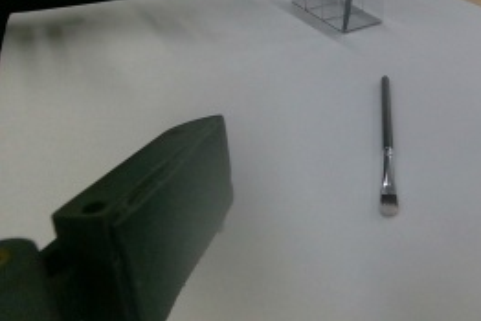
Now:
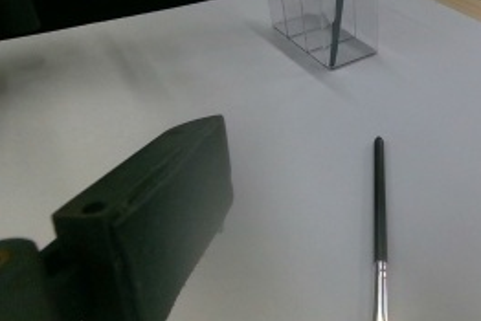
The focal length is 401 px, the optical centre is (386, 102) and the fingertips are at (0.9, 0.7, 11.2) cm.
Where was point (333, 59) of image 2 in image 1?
[345, 25]
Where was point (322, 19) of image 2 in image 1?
out of view
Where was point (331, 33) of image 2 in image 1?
[343, 7]
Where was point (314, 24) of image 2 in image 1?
[330, 1]
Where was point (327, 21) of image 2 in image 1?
out of view
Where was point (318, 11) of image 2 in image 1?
out of view
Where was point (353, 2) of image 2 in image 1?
out of view
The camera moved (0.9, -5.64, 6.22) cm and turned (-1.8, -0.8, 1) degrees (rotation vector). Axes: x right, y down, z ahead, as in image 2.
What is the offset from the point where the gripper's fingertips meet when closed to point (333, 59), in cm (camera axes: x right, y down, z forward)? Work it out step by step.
In image 1: (345, 25)
Lens distortion: small
Corrected for the turn = (345, 25) rotated by (1.8, 0.8, -1) degrees = (349, 13)
Parallax in y = 13 - 59 = -46 px
Pixels from centre = 13 - 102 = -89 px
Depth = (focal length × move down - pixels from centre × move ahead) / parallax = (401 × (-5.64) - (-89) × 6.22) / (-46) = (-2261.64 - (-553.58)) / (-46) = -1708.06 / (-46) = 37.1 cm
Right of the camera = (x - centre x) × depth / focal length = (333 - 386) × 37.1 / 401 = -4.9 cm
Down from the camera = (y - centre y) × depth / focal length = (59 - 102) × 37.1 / 401 = -4.0 cm
Offset = (right, down, depth) - fingertips = (-4.9, -4.0, 37.1) - (0.9, 0.7, 11.2) = (-5.8, -4.7, 25.9) cm
If I closed now, would that point be between the fingertips? no
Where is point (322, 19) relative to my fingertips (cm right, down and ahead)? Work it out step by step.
In image 1: out of view, so can't triangulate
Estimated depth ≈ 34.6 cm
Right of the camera = (x - centre x) × depth / focal length = (322 - 386) × 34.6 / 401 = -5.5 cm
Down from the camera = (y - centre y) × depth / focal length = (19 - 102) × 34.6 / 401 = -7.2 cm
Offset = (right, down, depth) - fingertips = (-5.5, -7.2, 34.6) - (0.9, 0.7, 11.2) = (-6.4, -7.9, 23.4) cm
If I closed now, would that point be between the fingertips? no
